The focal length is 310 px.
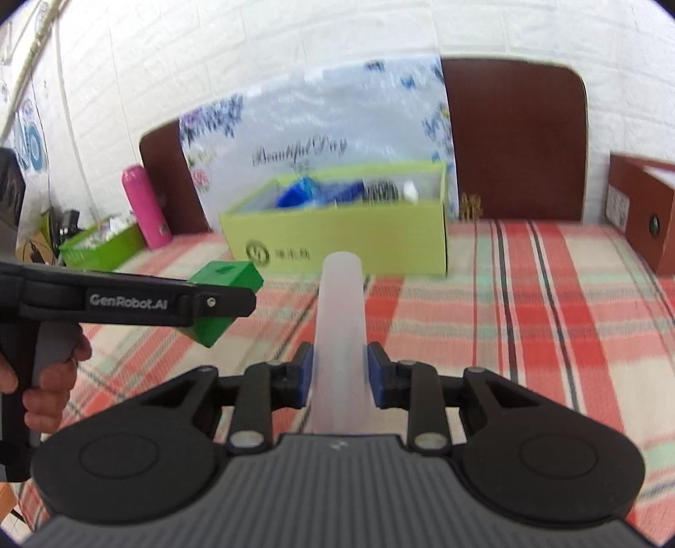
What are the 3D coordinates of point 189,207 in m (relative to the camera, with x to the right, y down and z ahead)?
(-0.316, -0.139, 0.607)

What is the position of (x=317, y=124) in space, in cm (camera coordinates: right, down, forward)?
(-3.1, -22.2, 43.2)

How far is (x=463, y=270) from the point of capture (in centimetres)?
33.0

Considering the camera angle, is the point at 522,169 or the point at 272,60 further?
the point at 272,60

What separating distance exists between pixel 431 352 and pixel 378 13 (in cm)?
44.3

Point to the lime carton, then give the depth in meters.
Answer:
[359,240], 0.329 meters

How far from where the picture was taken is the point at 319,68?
1.297 feet

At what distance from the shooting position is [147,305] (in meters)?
0.105

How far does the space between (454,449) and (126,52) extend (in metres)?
0.839

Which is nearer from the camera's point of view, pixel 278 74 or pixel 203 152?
pixel 278 74

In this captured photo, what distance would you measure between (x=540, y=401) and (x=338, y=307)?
0.346 ft

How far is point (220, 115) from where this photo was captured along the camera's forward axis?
1.535 ft

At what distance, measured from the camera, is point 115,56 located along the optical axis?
46.3cm

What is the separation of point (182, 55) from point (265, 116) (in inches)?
9.68

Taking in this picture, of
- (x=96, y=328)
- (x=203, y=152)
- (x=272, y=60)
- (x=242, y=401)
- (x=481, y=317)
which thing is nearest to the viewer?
(x=242, y=401)

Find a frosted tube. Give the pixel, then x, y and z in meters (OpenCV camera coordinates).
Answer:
(341, 321), at (0.002, 0.022, 0.146)

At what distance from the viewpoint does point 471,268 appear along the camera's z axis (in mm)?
330

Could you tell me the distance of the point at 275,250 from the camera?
378 millimetres

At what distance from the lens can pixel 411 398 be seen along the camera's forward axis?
0.248 feet
